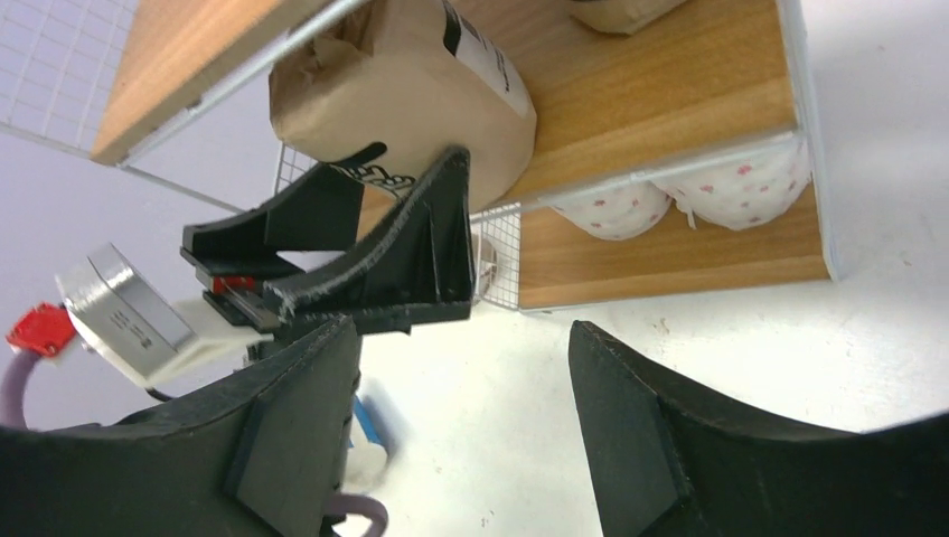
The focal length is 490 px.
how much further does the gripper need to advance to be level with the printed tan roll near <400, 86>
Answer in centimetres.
11.4 cm

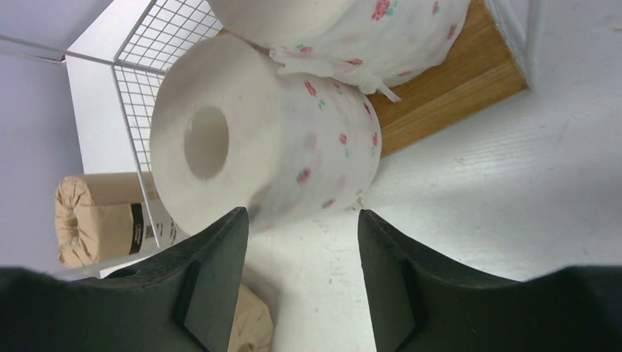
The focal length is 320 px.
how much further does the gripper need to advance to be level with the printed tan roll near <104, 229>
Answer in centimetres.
7.0 cm

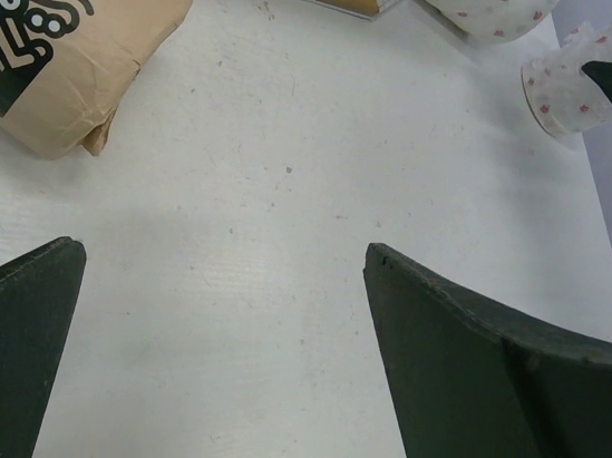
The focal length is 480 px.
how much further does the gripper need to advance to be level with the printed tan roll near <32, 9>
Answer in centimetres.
7.0 cm

